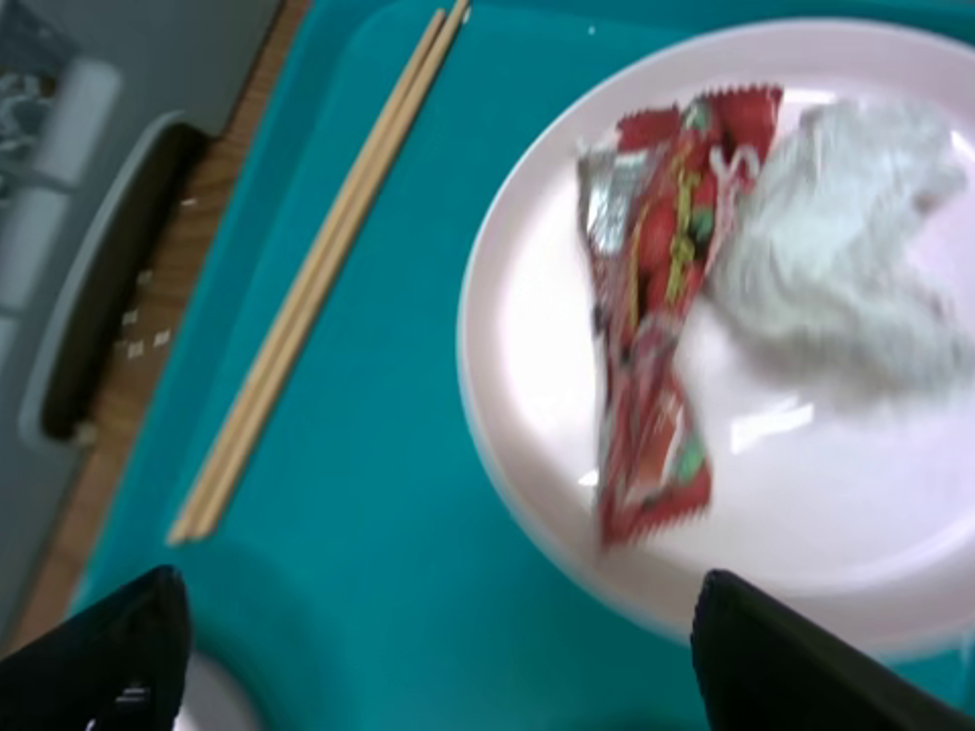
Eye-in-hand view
### Which way should I jog the tool to line it up with the white tissue seen at x=852, y=244, left or right?
That's right.

### Exercise: find the lateral displacement from the fingertips to the red wrapper seen at x=659, y=305.
Looks like 6.3 cm to the right.

### How far is the red wrapper seen at x=659, y=305 in front of your fingers, counting only the gripper's forward direction?
10.9 cm.

### Tell me the along-axis distance from the gripper's tips to the pale round plate seen at x=933, y=508.
7.5 cm forward.

### From the wrist camera, does the pale round plate seen at x=933, y=508 show up left or right of the gripper?
The pale round plate seen at x=933, y=508? right.

